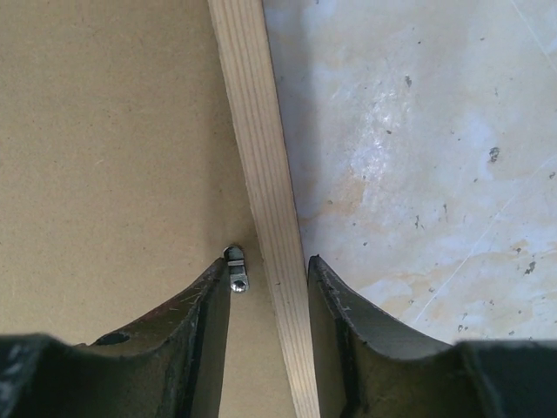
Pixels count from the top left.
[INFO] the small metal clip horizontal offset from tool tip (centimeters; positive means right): -1.5
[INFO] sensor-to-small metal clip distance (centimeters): 14.7
